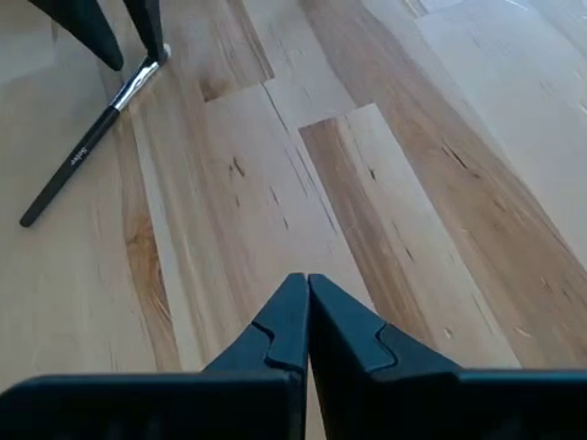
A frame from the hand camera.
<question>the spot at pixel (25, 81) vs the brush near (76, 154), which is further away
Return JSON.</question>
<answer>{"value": "spot at pixel (25, 81)"}</answer>
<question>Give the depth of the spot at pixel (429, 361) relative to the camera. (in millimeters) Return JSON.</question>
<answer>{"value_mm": 63}</answer>
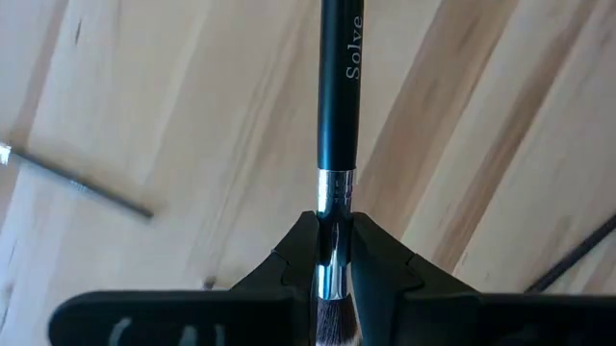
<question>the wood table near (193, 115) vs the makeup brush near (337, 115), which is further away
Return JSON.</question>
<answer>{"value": "wood table"}</answer>
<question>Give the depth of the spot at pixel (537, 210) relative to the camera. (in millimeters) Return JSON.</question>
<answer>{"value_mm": 208}</answer>
